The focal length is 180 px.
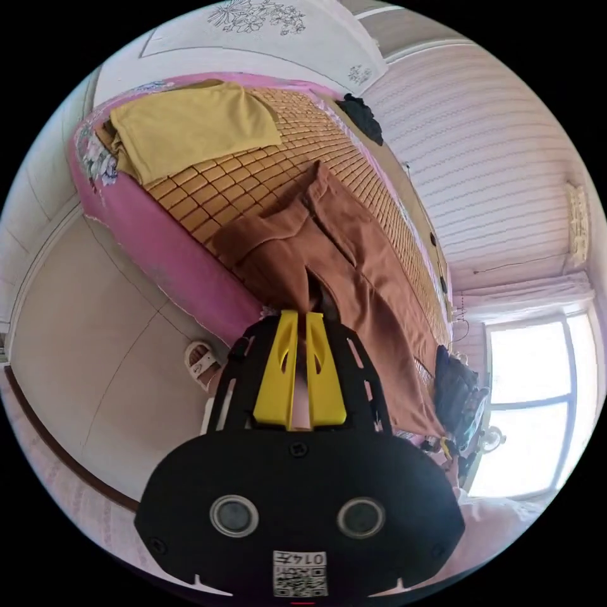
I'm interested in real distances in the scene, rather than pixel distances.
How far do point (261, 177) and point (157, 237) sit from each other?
0.22 metres

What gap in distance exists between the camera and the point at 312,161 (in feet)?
1.26

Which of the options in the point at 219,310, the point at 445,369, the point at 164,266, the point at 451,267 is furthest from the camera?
the point at 451,267

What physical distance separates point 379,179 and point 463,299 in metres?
2.28

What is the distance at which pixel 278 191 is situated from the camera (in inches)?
11.83

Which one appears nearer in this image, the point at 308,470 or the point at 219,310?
the point at 308,470

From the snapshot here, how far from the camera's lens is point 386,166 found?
2.902 feet

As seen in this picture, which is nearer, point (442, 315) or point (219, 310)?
point (219, 310)

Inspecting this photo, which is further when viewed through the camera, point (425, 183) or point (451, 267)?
point (451, 267)

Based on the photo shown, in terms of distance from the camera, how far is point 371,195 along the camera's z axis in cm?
58.2

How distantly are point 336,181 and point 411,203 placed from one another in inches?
44.14

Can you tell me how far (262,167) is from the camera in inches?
11.14

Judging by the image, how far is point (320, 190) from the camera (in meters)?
0.35

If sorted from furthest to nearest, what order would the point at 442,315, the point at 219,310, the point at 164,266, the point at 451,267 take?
the point at 451,267 > the point at 442,315 > the point at 219,310 > the point at 164,266

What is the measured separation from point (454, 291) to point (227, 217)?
298.1 cm

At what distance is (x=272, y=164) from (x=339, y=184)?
0.669 ft

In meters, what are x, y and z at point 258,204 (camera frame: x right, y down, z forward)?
(-0.080, -0.182, 0.272)

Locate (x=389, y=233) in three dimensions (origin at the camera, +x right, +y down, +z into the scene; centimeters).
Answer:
(33.2, -29.8, 61.5)

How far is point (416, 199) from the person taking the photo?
132.1 centimetres

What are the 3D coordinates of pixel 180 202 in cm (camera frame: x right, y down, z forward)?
(-17.8, -15.3, 18.9)

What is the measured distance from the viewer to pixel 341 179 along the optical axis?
461 mm

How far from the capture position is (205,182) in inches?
8.38
